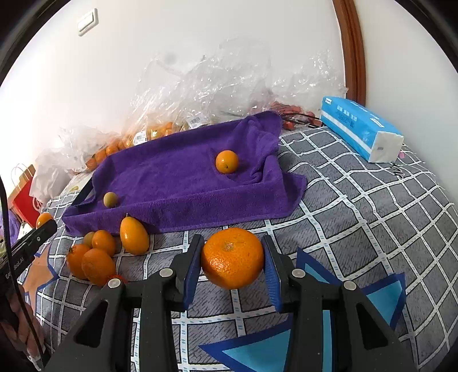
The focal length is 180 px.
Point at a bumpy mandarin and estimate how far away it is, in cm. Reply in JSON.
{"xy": [232, 258], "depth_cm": 9.1}
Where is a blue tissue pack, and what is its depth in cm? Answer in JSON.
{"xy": [361, 129], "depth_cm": 19.7}
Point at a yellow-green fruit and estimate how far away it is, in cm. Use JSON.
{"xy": [110, 199], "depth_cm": 22.2}
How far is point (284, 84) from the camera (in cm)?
37.4
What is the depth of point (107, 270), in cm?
12.8
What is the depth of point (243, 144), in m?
0.28
